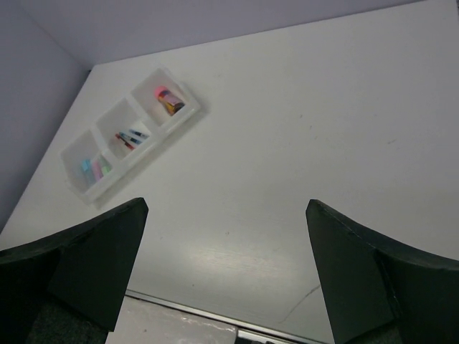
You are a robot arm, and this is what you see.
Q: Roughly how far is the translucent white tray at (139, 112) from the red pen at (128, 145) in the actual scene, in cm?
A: Just about 11.4 cm.
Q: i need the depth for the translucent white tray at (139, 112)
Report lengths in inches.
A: 26.5 in.
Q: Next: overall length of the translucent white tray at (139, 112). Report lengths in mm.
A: Looks like 361 mm.
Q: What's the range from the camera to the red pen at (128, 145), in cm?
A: It's about 74.3 cm away.
